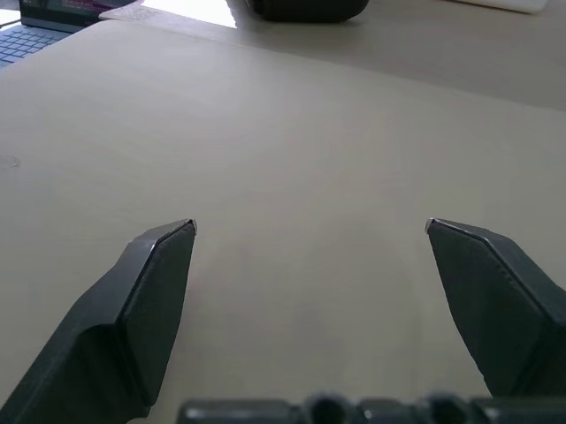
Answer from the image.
Point (202, 344) — depth?
1) 9 inches
2) 5 inches
3) 3 inches
3)
Need to know the nearer one: point (183, 74) or point (472, 321).
1) point (472, 321)
2) point (183, 74)
1)
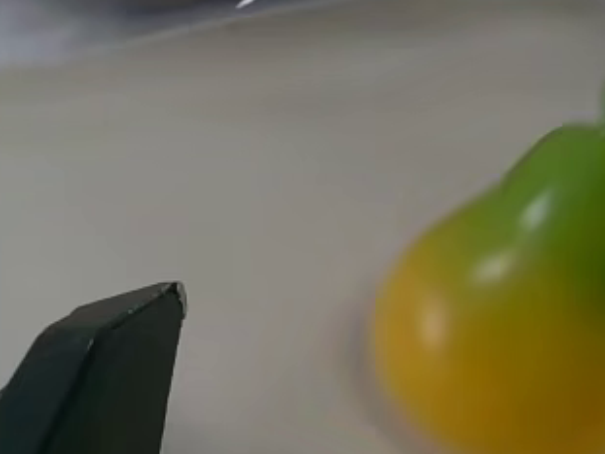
Point (55, 30) — depth?
1) 15 inches
2) 10 inches
2)
Need to know the nearer one: point (518, 256) or point (360, 427).
1) point (360, 427)
2) point (518, 256)
2)
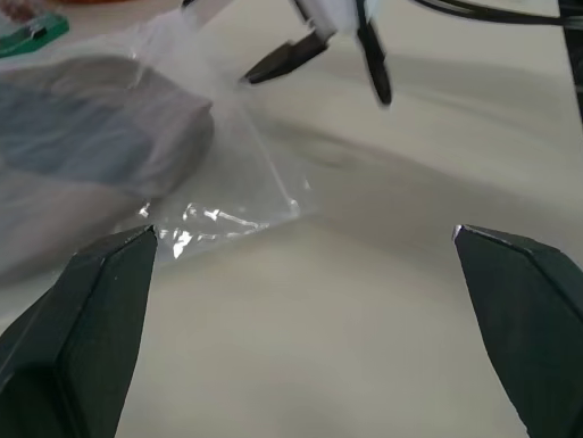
Point (454, 184) — depth?
1) 7 inches
2) 22 inches
3) 12 inches
4) 4 inches
3)
Need to know the nearer one: point (225, 142) or point (135, 356).
1) point (225, 142)
2) point (135, 356)
2)
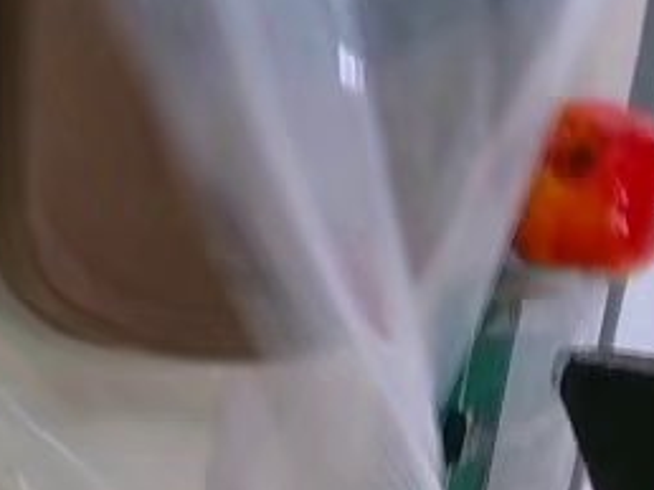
Point (528, 222) — depth?
1) 8 inches
2) 25 inches
3) 14 inches
3)
Need to know the nearer one: point (591, 283) or point (634, 476).
1) point (634, 476)
2) point (591, 283)
1)
